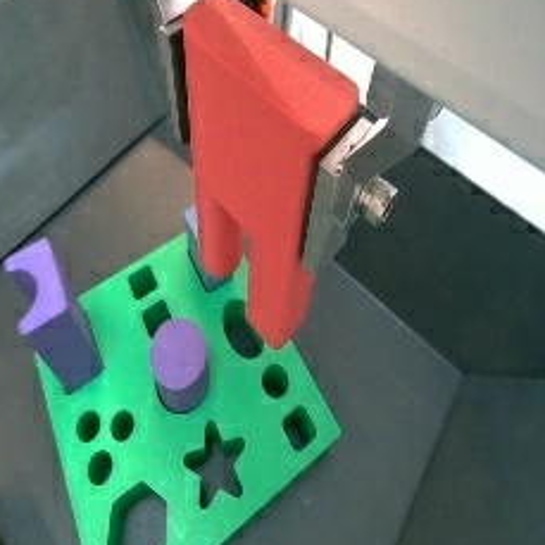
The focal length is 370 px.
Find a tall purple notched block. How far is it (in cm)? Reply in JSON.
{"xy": [55, 324], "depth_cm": 28.6}
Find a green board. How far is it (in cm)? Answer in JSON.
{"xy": [120, 448], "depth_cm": 33.4}
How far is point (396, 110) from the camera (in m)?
0.09
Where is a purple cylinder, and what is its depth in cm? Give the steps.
Position in the image: (177, 358)
Edges: (153, 366), (208, 366)
Apparent size = 208 - 153 = 55 px
Real size: about 4.7 cm
Distance = focal length * real size / apparent size = 370 * 4.7 / 55 = 31.6 cm
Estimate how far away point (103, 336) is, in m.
0.38
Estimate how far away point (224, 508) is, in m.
0.32
